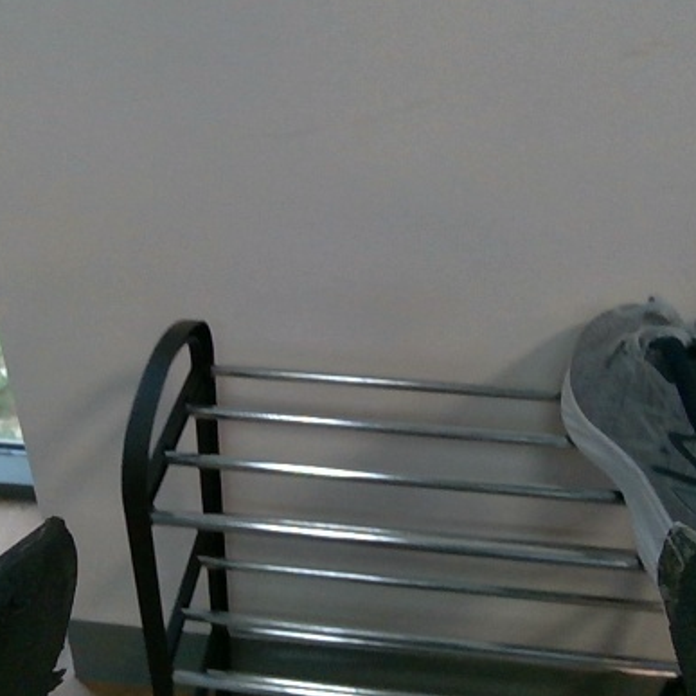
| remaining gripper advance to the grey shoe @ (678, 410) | 9 inches |
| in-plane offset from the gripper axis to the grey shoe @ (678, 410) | right by 8 inches; down by 5 inches |
